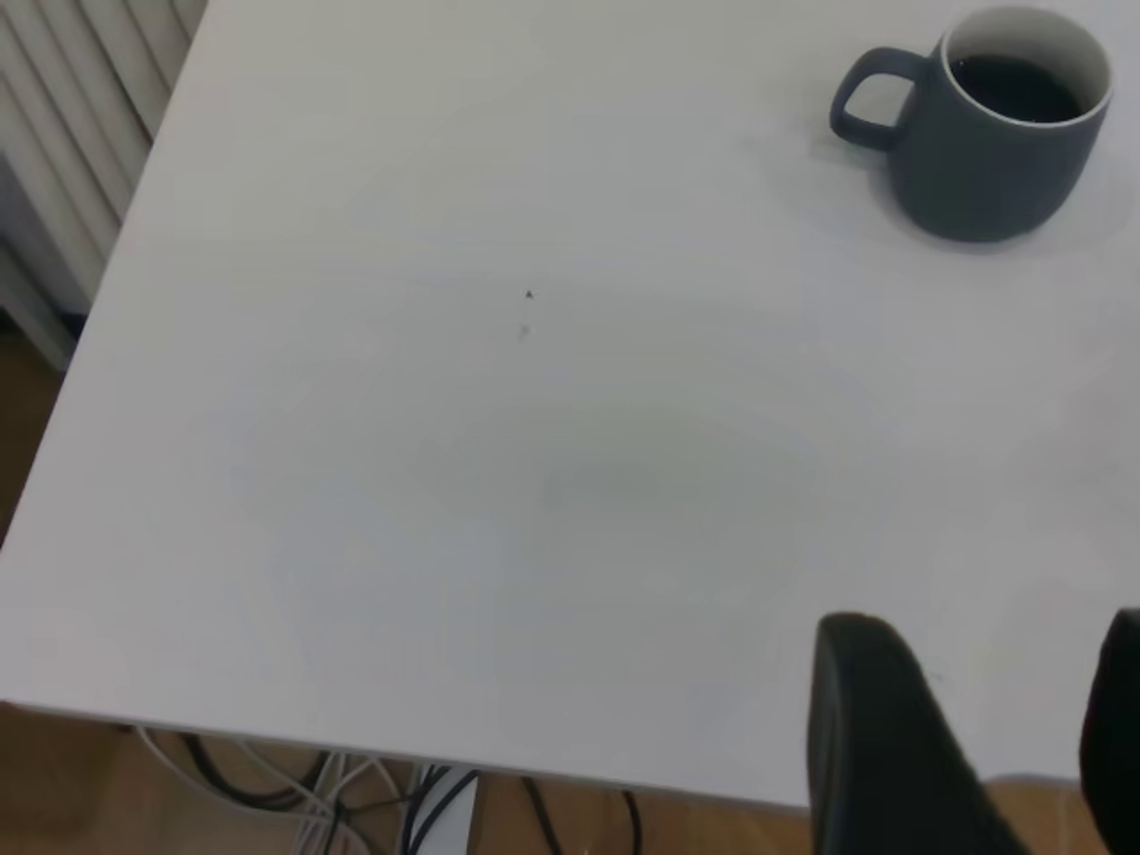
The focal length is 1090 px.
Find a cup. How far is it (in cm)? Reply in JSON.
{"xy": [987, 146], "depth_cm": 50.8}
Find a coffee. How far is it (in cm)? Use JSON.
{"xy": [1016, 88], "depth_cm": 55.2}
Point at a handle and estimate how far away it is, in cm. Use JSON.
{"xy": [884, 61], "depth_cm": 55.7}
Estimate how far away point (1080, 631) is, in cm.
12.2
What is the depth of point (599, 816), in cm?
129.2
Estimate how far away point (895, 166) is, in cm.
57.1
